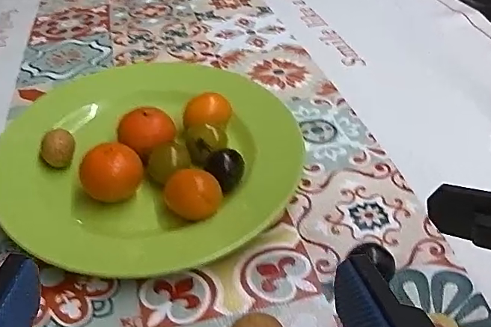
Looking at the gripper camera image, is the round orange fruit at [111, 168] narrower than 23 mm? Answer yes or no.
no

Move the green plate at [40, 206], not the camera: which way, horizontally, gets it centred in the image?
right

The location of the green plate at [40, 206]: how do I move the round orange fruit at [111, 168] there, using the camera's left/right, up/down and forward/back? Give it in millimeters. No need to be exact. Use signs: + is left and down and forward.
49, 25, 9

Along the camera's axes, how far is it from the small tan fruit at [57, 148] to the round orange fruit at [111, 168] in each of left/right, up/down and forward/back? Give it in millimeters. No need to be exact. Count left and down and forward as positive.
-44, 11, -35

